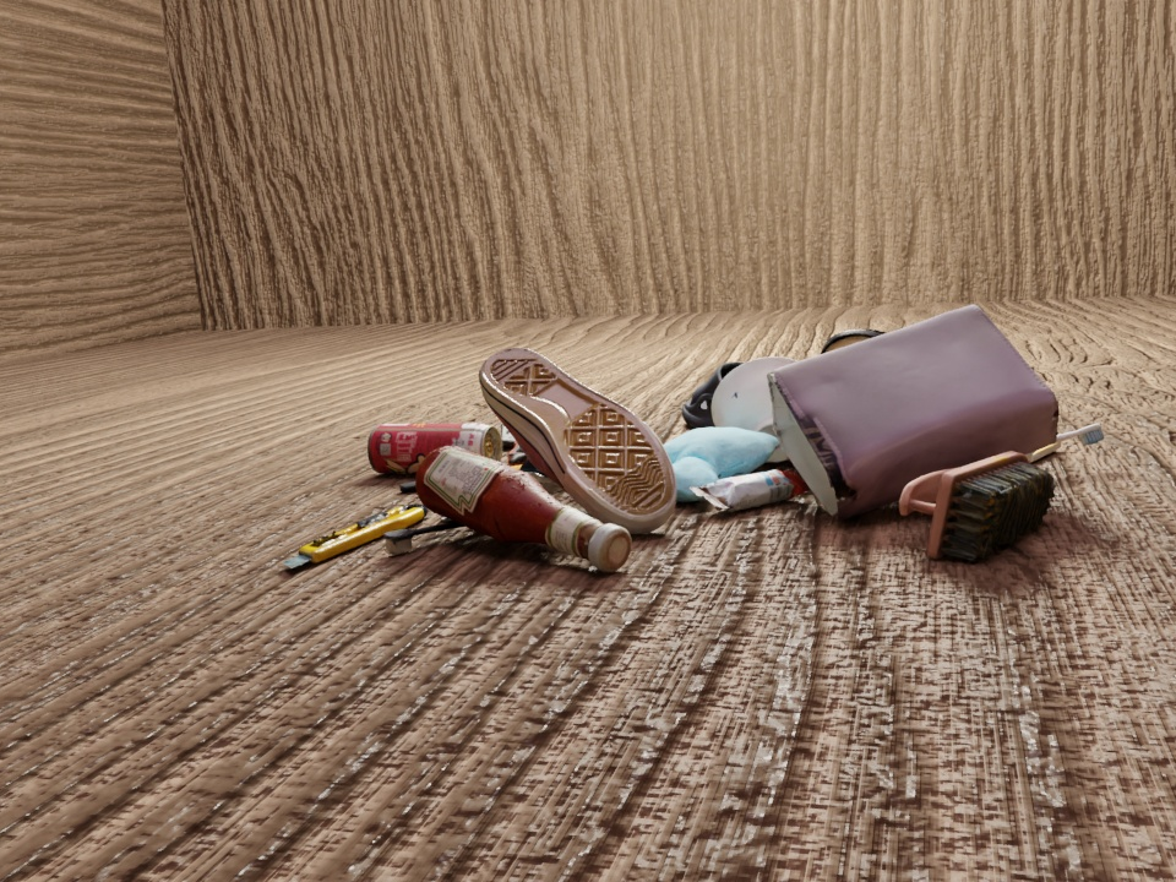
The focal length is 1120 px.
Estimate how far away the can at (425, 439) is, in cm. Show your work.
Opposite edges: (367, 450), (502, 447)
Physical size across the view ~ 14.1 cm
Size in pixels = sqrt((502 - 367)**2 + (450 - 447)**2) = 135 px
Distance from the camera = focal length * physical size / size in pixels = 1120 * 14.1 / 135 = 117.0 cm
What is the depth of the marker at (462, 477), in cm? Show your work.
Opposite edges: (418, 472), (502, 472)
Physical size across the view ~ 8.3 cm
Size in pixels = 502 - 418 = 84 px
Distance from the camera = focal length * physical size / size in pixels = 1120 * 8.3 / 84 = 110.7 cm
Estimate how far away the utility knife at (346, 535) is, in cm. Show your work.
Opposite edges: (283, 564), (424, 508)
Physical size across the view ~ 12.5 cm
Size in pixels = sqrt((424 - 283)**2 + (564 - 508)**2) = 152 px
Distance from the camera = focal length * physical size / size in pixels = 1120 * 12.5 / 152 = 92.1 cm
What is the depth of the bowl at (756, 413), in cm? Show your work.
Opposite edges: (771, 356), (772, 461)
Physical size across the view ~ 10.5 cm
Size in pixels = sqrt((772 - 771)**2 + (461 - 356)**2) = 105 px
Distance from the camera = focal length * physical size / size in pixels = 1120 * 10.5 / 105 = 112.0 cm
